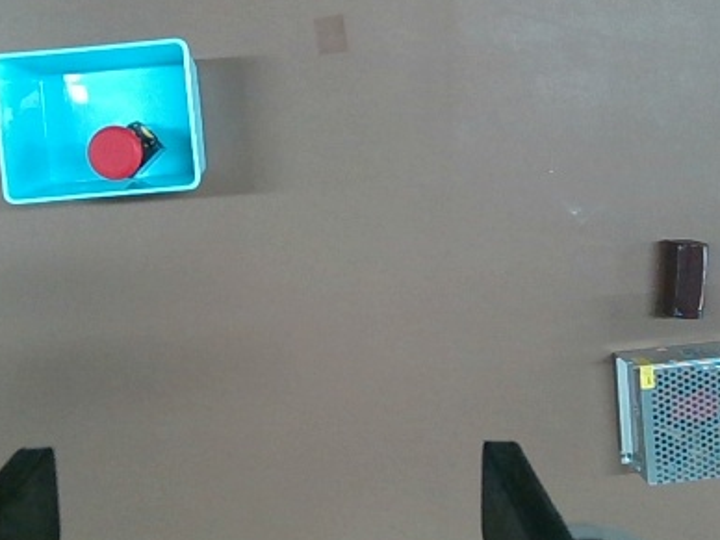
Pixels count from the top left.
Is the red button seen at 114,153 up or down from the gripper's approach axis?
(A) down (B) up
B
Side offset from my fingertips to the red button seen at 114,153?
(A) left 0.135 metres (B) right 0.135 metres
A
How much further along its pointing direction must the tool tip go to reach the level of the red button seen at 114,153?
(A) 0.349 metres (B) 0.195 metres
A
